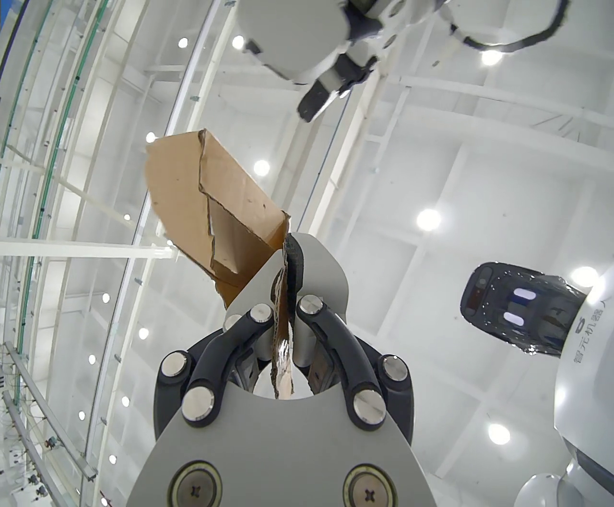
the carton at (210, 225) depth (from camera) = 0.11 metres.
the point at (97, 463) ↔ the carton at (210, 225) distance = 7.88 metres.
camera-to-point at (472, 95) distance = 2.69 metres.
the point at (370, 326) depth from viewpoint = 3.53 metres.
lens-to-point at (122, 106) distance = 4.08 metres.
the point at (472, 95) ↔ the point at (122, 106) distance = 5.69 metres.
measured depth of the point at (422, 337) = 3.18 metres.
